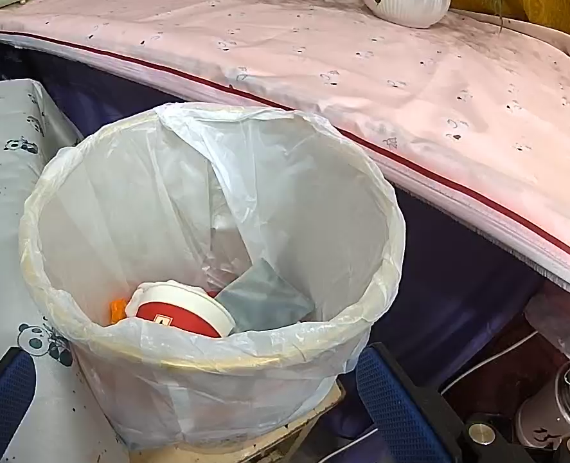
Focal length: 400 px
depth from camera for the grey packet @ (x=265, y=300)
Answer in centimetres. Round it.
about 38cm
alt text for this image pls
A bin with a translucent white liner and a few bits of rubbish in it, next to a surface covered in pink patterned cloth.
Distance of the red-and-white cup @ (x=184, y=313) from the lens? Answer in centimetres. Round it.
about 31cm
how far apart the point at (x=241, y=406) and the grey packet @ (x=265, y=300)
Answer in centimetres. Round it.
about 18cm
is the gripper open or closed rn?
It's open, with the two dark blue fingers spread wide apart.
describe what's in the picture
A gripper's view of a lined bin holding a red and white container and a grey packet, with a panda-print cover on the left and a pink-covered surface behind.
